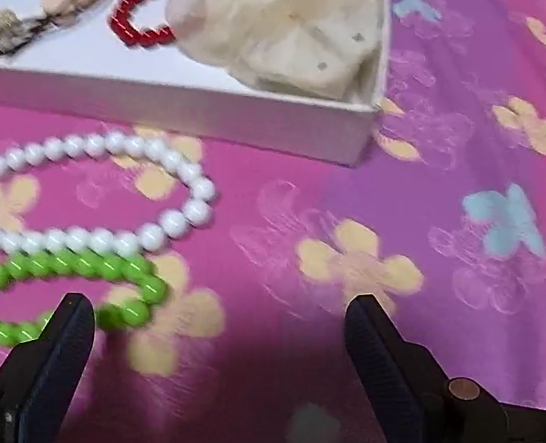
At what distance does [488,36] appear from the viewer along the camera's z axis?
0.230 m

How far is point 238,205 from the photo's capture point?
6.37 inches

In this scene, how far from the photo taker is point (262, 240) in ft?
0.510

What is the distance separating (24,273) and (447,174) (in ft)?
0.566

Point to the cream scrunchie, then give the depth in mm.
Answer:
(281, 12), 177 mm

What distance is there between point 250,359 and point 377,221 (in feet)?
0.228

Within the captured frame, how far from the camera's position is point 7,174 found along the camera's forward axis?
16.1 cm

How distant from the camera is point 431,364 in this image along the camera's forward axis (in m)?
0.088

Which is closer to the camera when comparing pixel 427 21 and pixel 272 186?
pixel 272 186

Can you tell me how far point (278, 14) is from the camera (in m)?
0.176

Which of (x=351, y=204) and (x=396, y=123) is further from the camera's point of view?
(x=396, y=123)

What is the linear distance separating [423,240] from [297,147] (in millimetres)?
61

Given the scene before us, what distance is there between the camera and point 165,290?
14.3 centimetres

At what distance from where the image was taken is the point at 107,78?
0.150m

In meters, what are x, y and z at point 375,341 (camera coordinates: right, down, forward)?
(0.025, 0.028, 0.098)

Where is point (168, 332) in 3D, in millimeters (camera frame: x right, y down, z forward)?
(-33, 37, 136)

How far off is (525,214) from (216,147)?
130 millimetres
